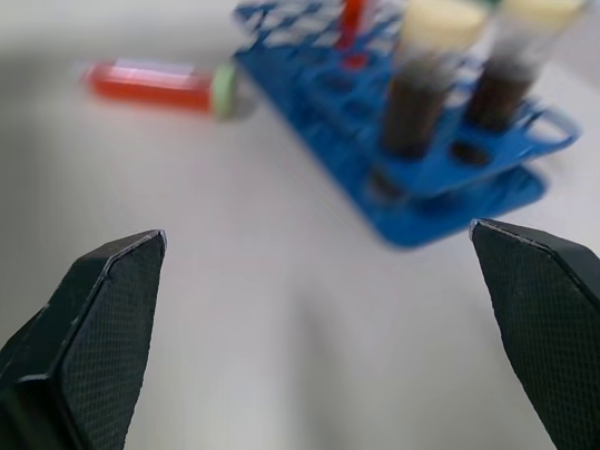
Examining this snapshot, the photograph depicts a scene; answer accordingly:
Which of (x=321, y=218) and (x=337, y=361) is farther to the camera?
(x=321, y=218)

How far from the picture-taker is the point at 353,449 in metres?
0.166

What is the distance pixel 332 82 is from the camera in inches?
11.48

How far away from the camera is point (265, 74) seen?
0.353 meters

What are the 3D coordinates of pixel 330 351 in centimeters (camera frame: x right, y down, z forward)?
(1.3, 5.6, 19.6)

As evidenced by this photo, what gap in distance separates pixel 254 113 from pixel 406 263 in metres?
0.169

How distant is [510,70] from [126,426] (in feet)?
0.843

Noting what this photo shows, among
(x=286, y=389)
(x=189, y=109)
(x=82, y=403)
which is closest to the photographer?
(x=82, y=403)

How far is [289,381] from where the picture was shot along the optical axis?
0.605ft

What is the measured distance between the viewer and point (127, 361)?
0.247 ft

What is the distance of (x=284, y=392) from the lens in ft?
0.592

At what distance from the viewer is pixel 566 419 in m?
0.072

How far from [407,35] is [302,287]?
0.132m

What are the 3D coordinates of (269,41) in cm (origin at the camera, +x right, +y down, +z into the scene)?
(-2.4, -14.7, 34.8)

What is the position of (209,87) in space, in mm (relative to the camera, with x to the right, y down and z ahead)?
(-65, -99, 312)

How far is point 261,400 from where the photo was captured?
0.177m

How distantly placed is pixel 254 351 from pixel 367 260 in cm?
8.1

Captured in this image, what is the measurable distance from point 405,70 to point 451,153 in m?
0.064

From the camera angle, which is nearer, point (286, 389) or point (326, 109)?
point (286, 389)

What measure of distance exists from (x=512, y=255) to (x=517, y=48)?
19.7cm

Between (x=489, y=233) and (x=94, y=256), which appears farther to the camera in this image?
(x=489, y=233)

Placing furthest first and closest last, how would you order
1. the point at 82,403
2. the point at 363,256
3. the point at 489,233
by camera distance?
the point at 363,256
the point at 489,233
the point at 82,403

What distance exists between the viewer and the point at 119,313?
72 mm
